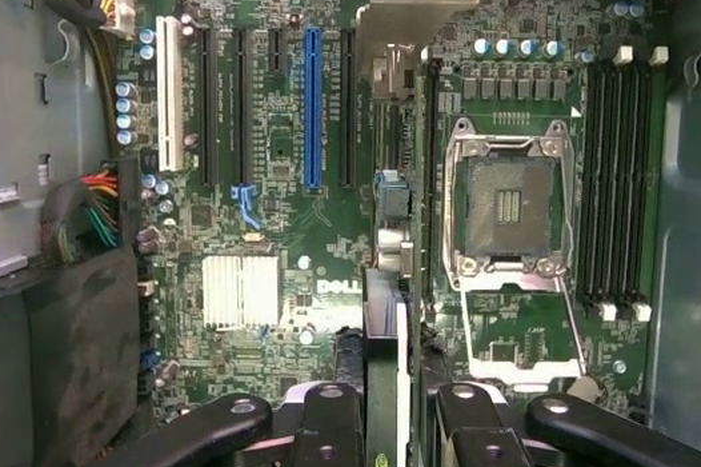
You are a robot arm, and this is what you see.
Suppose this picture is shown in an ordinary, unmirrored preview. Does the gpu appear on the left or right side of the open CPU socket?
left
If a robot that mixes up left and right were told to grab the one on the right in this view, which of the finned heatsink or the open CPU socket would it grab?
the finned heatsink
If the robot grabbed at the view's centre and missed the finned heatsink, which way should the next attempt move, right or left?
left
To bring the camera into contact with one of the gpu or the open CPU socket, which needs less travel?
the gpu
